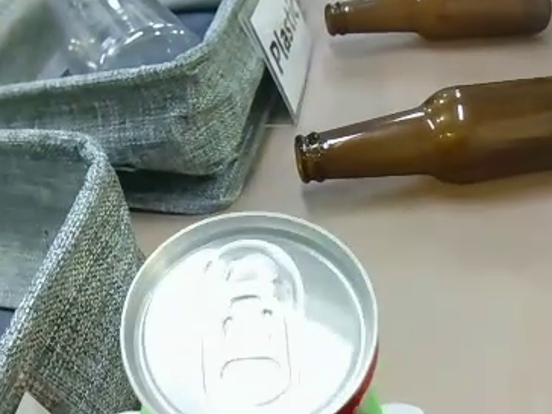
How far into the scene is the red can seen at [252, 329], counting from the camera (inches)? 4.7 in
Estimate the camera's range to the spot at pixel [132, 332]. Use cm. 11.8 cm
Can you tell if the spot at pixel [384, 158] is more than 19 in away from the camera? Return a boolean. False
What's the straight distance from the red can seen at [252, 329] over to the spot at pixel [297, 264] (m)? 0.019 m
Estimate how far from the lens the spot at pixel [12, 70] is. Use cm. 40.5 cm
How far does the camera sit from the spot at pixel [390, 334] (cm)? 24.1 cm
